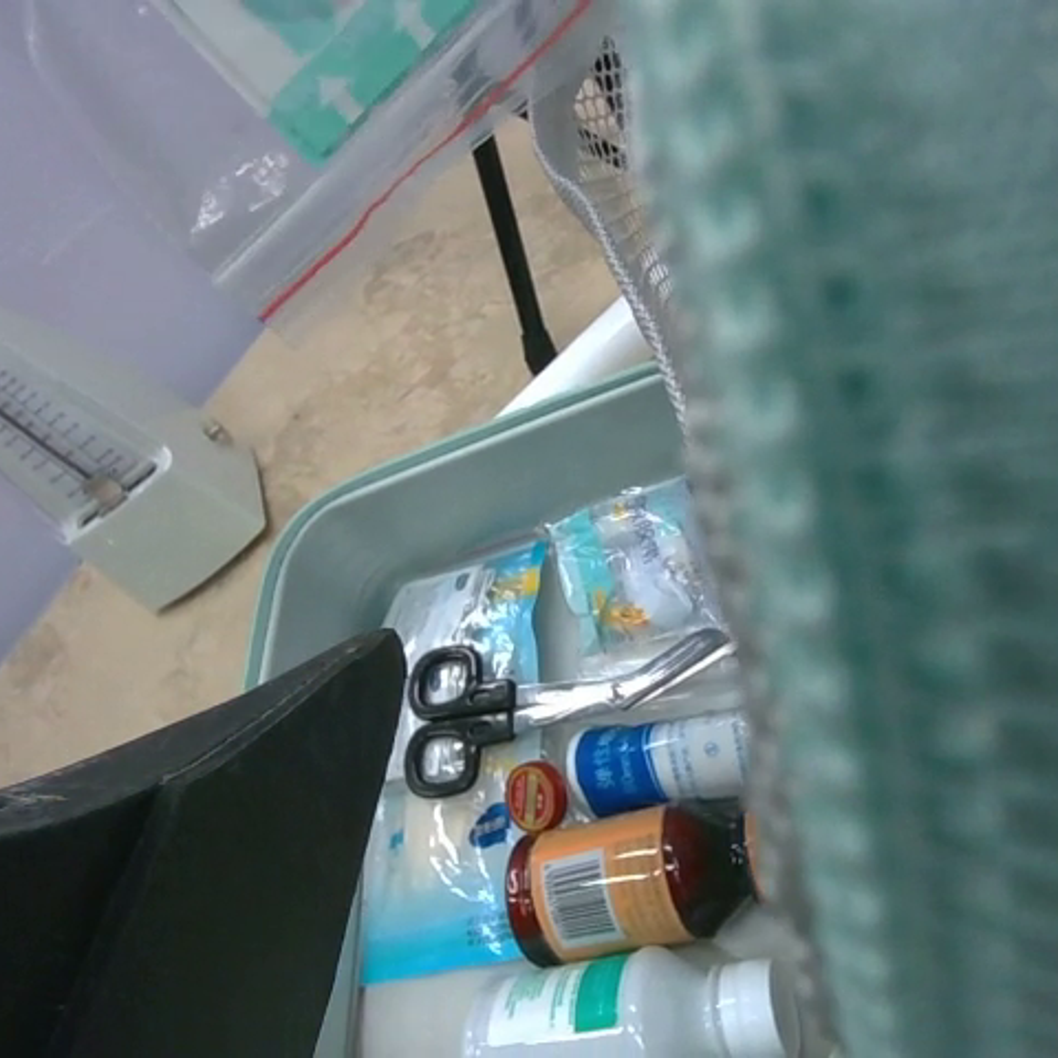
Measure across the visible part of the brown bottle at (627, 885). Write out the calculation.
True size ≈ 4.0 cm
Edge pixels: (615, 816), (639, 946)
Size in the image = √((639 − 615)² + (946 − 816)²) = 132 px
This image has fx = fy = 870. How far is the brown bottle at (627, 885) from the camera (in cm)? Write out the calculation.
Distance from the camera = focal length × true size / size in the image = 870 × 4.0 / 132 = 26.4 cm
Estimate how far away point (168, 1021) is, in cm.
7.9
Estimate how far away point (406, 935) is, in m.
0.33
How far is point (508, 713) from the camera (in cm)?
33.9
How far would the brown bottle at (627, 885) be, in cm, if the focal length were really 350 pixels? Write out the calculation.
Distance from the camera = focal length × true size / size in the image = 350 × 4.0 / 132 = 10.6 cm
